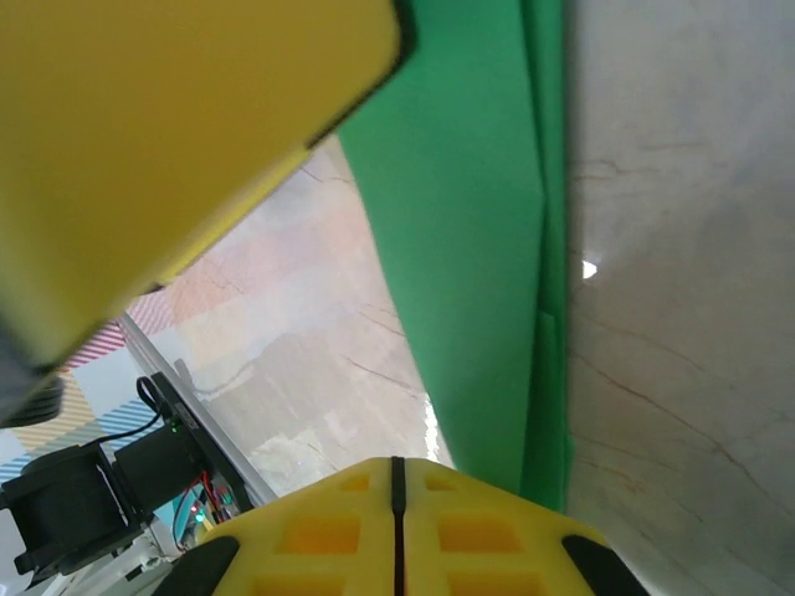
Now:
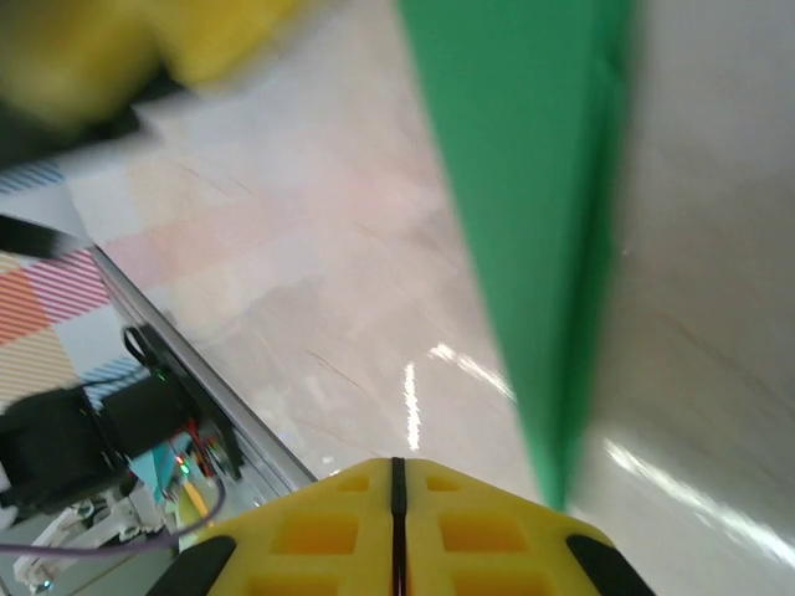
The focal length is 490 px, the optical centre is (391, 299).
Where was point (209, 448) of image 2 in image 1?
[222, 499]
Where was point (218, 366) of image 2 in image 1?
[227, 430]
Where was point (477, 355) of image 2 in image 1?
hidden
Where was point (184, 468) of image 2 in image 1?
[198, 517]
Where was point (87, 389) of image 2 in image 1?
[104, 444]
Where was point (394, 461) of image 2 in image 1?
on the gripper
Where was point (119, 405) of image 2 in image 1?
[134, 459]
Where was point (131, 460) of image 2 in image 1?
[146, 515]
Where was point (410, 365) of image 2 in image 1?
hidden
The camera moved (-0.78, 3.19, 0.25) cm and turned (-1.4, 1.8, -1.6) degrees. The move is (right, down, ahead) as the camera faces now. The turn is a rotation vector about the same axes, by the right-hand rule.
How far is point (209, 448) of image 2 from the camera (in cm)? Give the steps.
Same point in image 1: (222, 499)
Lens distortion: small
Without the rotation = (222, 499) rotated by (1.4, -1.8, 1.6) degrees = (201, 482)
Disparity in y = 482 − 448 = 34 px
Pixels from centre = 482 − 299 = 183 px
Depth = (focal length × move down − pixels from centre × move ahead) ÷ disparity = (490 × 3.19 − 183 × 0.25) ÷ 34 = (1563.1 − 45.75) ÷ 34 = 1517.35 ÷ 34 = 44.6 cm
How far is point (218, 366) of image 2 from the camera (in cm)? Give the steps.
Same point in image 1: (227, 430)
Lens distortion: small
Without the rotation = (227, 430) rotated by (1.4, -1.8, 1.6) degrees = (207, 414)
Disparity in y = 414 − 366 = 48 px
Pixels from centre = 414 − 299 = 115 px
Depth = (focal length × move down − pixels from centre × move ahead) ÷ disparity = (490 × 3.19 − 115 × 0.25) ÷ 48 = (1563.1 − 28.75) ÷ 48 = 1534.35 ÷ 48 = 32.0 cm
